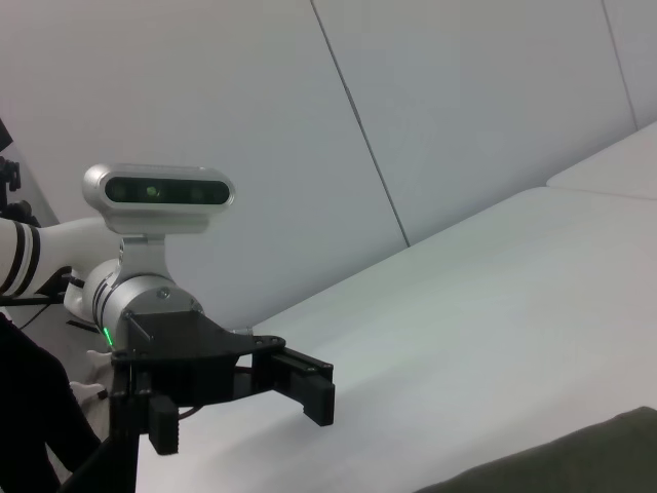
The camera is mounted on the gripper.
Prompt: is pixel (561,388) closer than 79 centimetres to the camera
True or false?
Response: True.

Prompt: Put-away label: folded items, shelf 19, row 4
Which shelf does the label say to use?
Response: Shelf 19

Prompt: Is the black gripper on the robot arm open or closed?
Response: Open

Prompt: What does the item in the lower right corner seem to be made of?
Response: Fabric

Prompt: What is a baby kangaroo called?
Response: A joey

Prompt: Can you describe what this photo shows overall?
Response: A white robot arm with a black gripper and a silver camera unit reaches in from the left over a white table. Pale wall panels stand behind it, and part of a dark green item shows in the lower right corner.

